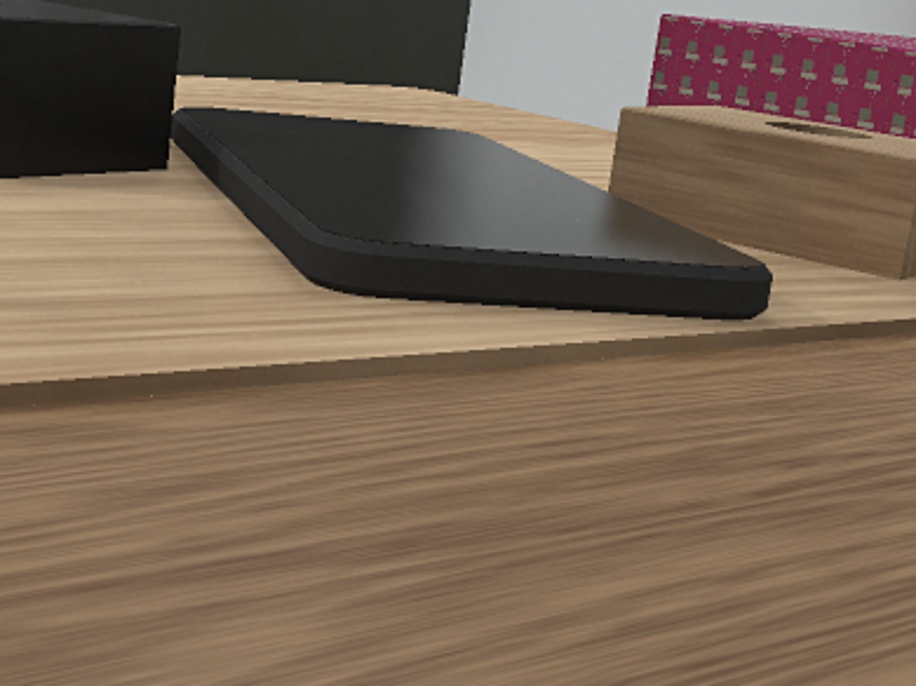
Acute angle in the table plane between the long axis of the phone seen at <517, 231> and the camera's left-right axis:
72°
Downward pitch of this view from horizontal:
13°
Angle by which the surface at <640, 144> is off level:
90°
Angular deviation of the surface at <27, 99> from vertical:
0°
